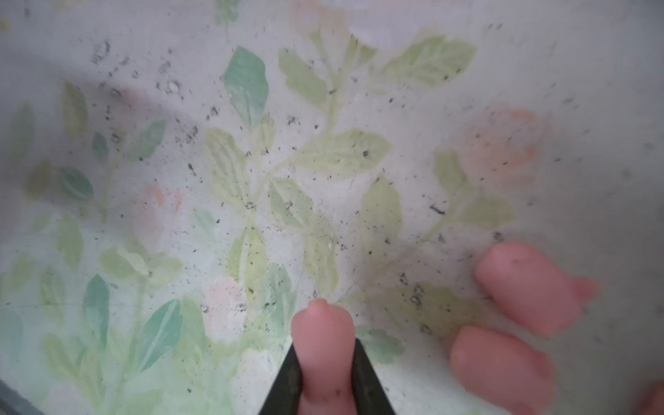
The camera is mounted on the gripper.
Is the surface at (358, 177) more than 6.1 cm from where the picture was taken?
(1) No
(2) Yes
(2) Yes
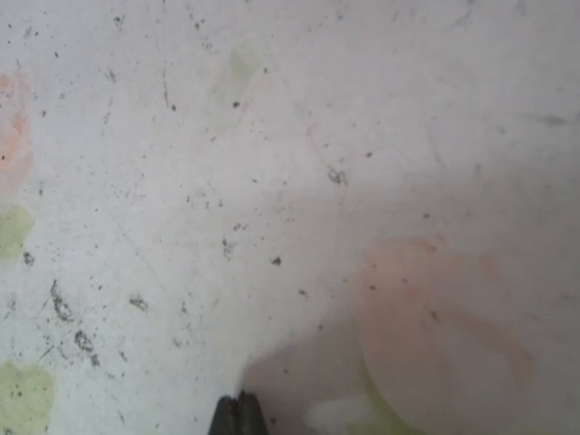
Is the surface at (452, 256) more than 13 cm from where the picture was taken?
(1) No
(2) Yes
(1) No
